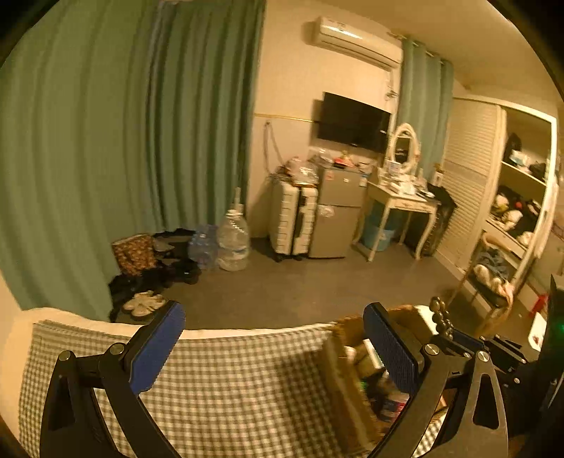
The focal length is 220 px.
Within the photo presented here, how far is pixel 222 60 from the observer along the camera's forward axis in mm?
1295

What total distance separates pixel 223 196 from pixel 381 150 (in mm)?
1569

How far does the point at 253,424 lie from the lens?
0.312 m

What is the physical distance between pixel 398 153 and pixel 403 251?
3.572ft

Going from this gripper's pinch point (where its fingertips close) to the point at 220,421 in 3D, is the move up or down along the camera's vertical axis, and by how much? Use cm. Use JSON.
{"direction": "down", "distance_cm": 31.6}

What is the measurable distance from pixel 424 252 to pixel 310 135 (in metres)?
1.795

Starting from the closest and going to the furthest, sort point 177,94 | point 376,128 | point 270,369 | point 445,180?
point 270,369
point 177,94
point 376,128
point 445,180

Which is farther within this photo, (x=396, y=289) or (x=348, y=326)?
(x=396, y=289)

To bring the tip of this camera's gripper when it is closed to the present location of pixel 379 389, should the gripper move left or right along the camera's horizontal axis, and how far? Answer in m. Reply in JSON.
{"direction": "right", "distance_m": 0.218}

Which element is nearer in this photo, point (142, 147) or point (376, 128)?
point (142, 147)

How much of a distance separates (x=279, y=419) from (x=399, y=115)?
7.987 ft

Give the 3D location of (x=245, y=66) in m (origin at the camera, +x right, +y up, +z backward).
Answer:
(-0.229, 1.461, -1.365)

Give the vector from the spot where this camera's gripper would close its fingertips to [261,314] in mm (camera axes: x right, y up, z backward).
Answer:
(-70, -420, -1169)

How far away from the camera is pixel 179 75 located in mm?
1311

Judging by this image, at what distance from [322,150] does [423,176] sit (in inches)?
49.58

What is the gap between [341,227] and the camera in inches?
68.74

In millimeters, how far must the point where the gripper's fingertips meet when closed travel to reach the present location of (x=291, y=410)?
376

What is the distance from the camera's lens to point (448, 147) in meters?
1.744

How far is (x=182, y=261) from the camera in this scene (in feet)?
5.121

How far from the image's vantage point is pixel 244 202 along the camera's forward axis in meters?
1.933

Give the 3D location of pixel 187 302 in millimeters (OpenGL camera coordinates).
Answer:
(-552, -396, -1294)

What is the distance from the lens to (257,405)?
34.9 centimetres

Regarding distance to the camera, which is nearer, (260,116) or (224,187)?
(260,116)

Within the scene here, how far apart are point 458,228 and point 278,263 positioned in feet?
6.655

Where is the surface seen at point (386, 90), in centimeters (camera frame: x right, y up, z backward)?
(111.5, 148.8, -153.2)

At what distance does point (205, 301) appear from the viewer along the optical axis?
52.39 inches

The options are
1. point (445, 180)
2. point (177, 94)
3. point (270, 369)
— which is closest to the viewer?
point (270, 369)
